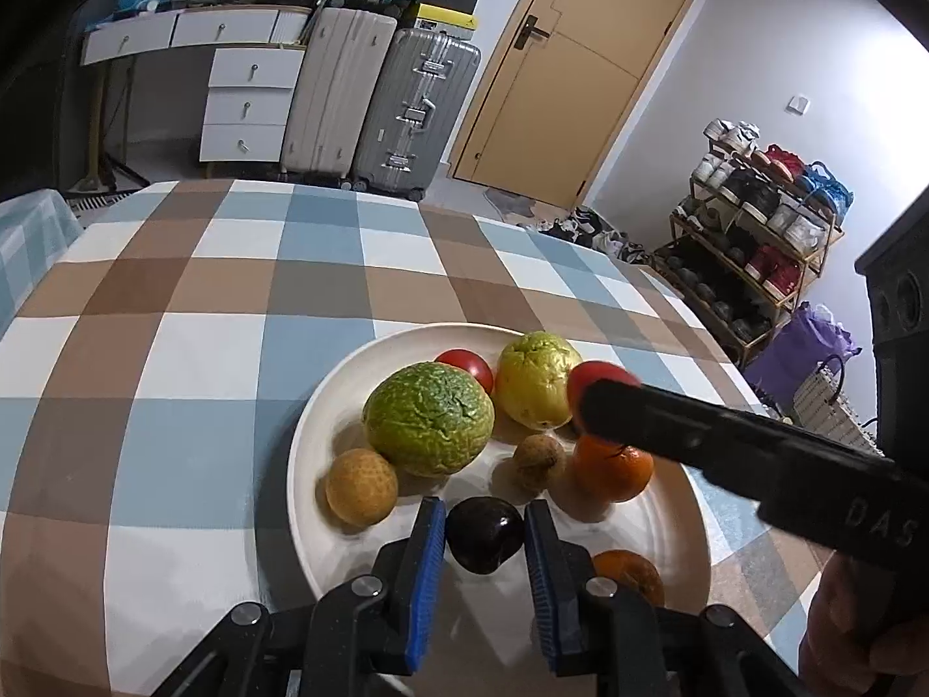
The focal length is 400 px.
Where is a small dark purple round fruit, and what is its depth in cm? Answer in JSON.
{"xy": [482, 528], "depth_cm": 11.8}
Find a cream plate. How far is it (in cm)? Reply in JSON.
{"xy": [485, 675], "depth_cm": 12.1}
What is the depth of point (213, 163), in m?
1.117
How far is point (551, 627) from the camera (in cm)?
7.1
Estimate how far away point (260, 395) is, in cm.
16.9
